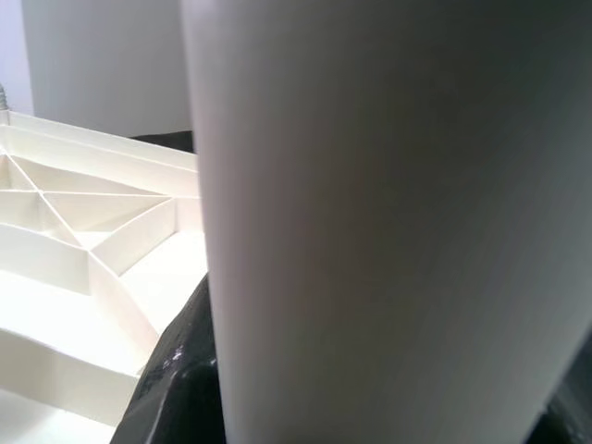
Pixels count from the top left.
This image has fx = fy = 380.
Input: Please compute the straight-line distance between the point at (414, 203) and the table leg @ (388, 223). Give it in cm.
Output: 0.4 cm
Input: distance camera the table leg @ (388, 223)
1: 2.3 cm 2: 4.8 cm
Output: 2
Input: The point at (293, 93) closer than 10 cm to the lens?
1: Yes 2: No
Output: 1
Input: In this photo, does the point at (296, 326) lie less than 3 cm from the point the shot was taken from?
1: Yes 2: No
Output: 2
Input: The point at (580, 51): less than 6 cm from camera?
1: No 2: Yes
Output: 2
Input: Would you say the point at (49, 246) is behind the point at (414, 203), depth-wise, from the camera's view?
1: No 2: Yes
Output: 2
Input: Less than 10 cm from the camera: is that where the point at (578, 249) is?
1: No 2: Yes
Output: 2
